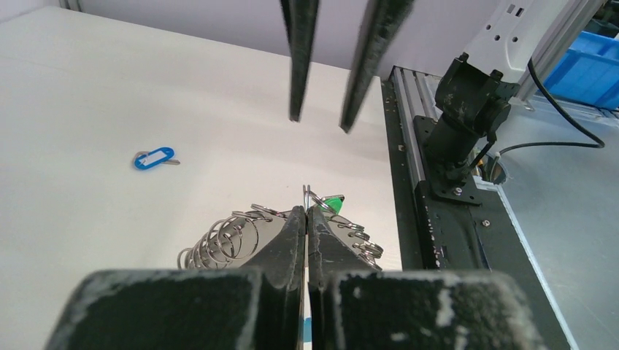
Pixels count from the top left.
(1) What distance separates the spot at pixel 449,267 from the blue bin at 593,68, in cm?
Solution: around 70 cm
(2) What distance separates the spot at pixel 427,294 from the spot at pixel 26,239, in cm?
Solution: around 38 cm
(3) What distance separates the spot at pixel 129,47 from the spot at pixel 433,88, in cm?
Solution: around 60 cm
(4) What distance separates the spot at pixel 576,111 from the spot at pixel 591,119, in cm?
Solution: around 3 cm
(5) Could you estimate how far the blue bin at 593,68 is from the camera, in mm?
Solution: around 704 mm
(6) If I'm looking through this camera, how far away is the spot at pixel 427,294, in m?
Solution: around 0.03 m
